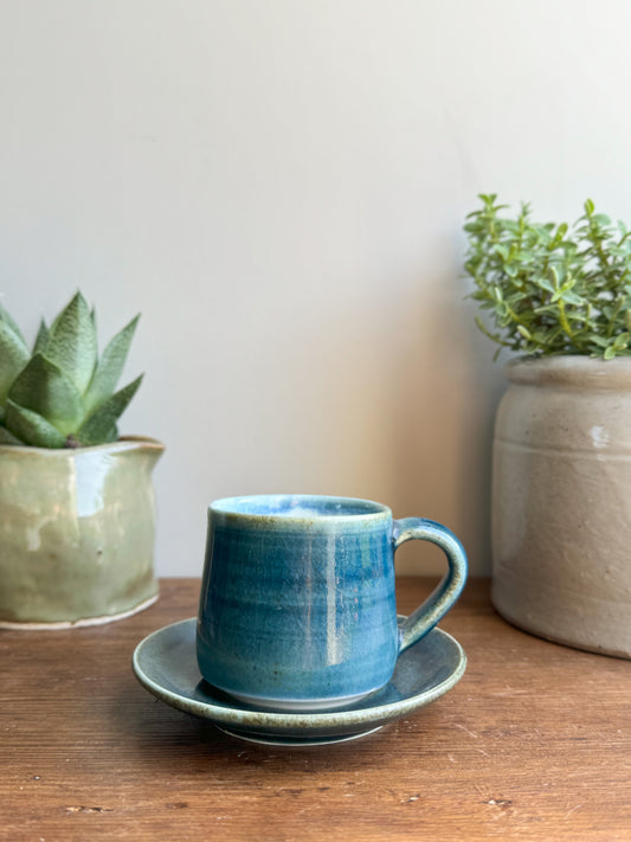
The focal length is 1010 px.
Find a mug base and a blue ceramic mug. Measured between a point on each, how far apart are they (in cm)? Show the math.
Mug base: at (300, 702), depth: about 42.1 cm
Blue ceramic mug: at (310, 597), depth: about 42.4 cm
Offset across the image: about 4.4 cm
Depth offset = 42.4 - 42.1 = 0.3 cm
Total distance = sqrt(offset across the image^2 + depth offset^2) = sqrt(4.4^2 + 0.3^2) = 4.4 cm
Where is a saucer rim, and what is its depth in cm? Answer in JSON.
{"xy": [297, 719], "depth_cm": 39.9}
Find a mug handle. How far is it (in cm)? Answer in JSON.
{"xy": [444, 586], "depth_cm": 46.9}
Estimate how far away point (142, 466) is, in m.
0.630
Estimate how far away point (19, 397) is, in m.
0.584
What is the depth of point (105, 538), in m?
0.596
